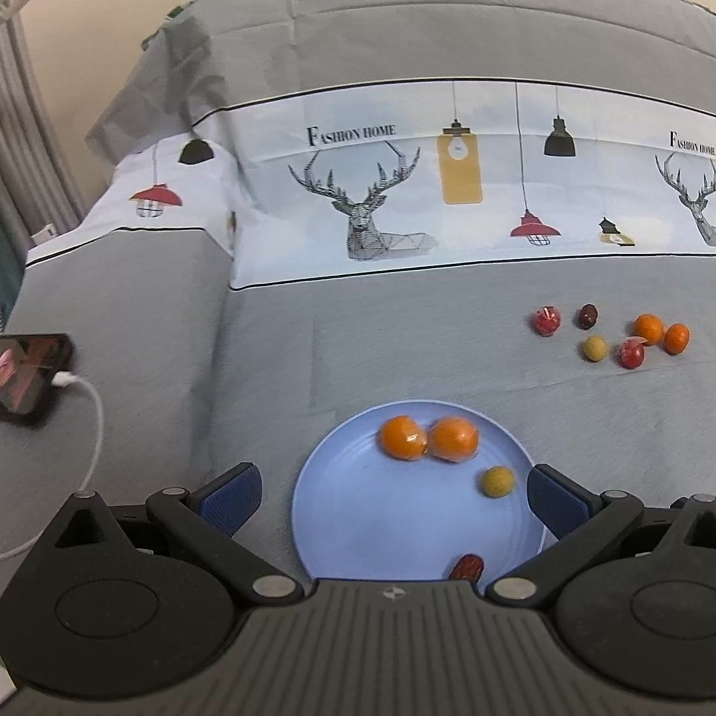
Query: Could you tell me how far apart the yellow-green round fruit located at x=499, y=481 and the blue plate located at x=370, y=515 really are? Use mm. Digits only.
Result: 108
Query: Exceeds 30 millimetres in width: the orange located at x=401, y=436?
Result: yep
